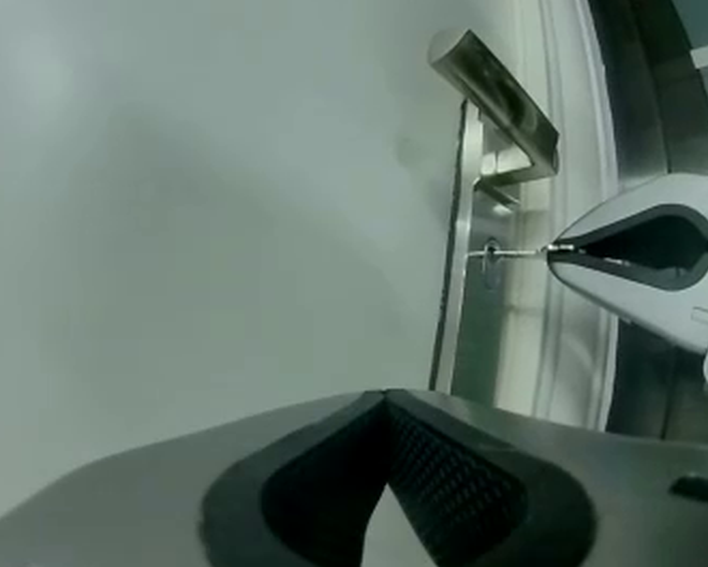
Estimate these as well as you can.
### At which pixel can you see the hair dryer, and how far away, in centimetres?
This photo doesn't show any hair dryer.

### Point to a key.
558,248

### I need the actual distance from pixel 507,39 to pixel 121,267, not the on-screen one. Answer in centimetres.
38.2 centimeters

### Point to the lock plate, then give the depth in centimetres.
462,321, 20.5 centimeters

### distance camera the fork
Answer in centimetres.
I don't see the fork anywhere in the frame.

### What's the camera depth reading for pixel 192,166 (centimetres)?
12.1 centimeters

